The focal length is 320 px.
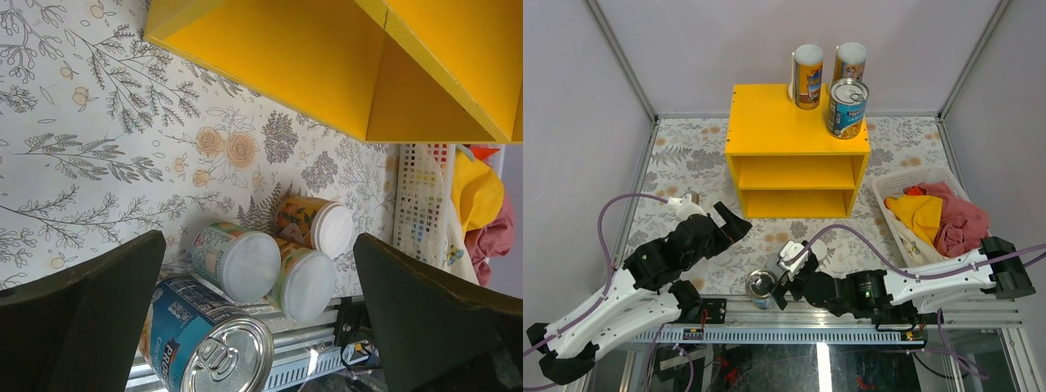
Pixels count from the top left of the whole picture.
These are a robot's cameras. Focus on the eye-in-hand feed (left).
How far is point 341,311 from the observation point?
0.52 m

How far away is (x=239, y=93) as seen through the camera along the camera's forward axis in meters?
0.34

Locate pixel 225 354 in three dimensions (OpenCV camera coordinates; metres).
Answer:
(-0.029, 0.117, 0.241)

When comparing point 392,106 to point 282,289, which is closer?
point 282,289

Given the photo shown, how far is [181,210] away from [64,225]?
0.335 ft

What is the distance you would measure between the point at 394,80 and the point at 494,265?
524mm

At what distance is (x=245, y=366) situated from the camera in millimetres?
255

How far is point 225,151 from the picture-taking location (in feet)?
1.11

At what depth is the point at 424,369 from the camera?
0.08m

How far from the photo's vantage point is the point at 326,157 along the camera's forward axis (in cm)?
44.7

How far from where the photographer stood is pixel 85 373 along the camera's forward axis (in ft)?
0.29

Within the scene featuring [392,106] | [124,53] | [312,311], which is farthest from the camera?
[392,106]

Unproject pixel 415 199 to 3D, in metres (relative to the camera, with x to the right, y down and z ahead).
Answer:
(0.259, -0.001, 0.537)

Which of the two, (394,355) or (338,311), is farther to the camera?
(338,311)

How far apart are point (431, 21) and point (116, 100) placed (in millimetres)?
240

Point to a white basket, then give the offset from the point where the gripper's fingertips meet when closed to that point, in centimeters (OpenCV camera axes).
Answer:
[425, 212], offset (27.1, 0.2, 37.2)

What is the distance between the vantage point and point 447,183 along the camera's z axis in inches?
18.80

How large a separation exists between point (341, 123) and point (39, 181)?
354 millimetres
